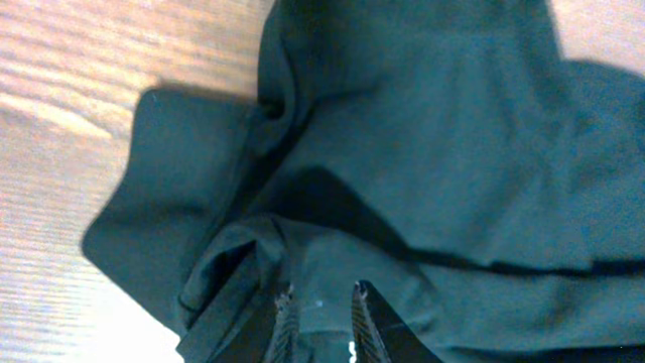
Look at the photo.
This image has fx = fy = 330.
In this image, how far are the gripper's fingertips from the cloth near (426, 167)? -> 0.171 m
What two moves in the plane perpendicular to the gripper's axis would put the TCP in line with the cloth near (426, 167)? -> right 0.076 m; down 0.025 m
